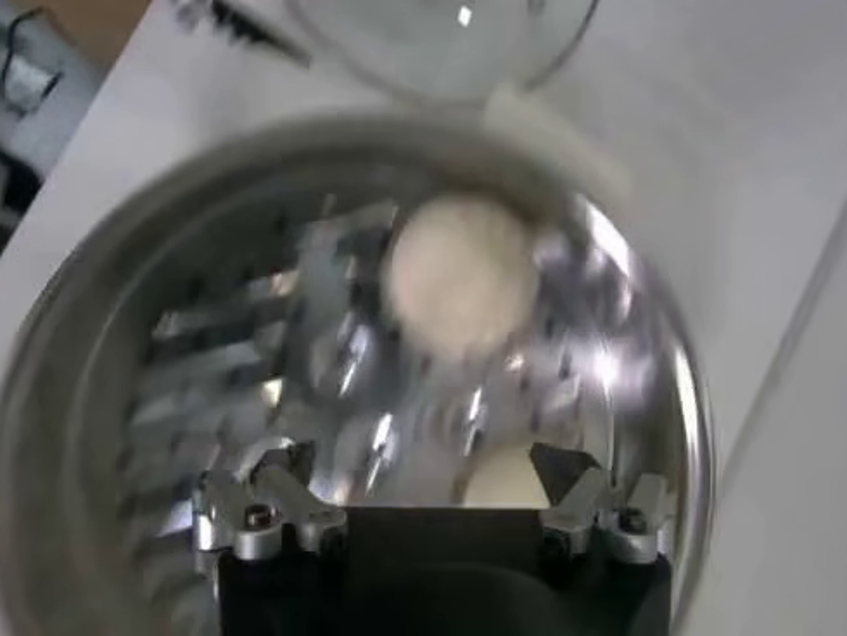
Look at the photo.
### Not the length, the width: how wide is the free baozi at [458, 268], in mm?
Probably around 83 mm.

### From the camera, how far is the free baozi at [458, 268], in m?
I'd estimate 0.266 m.

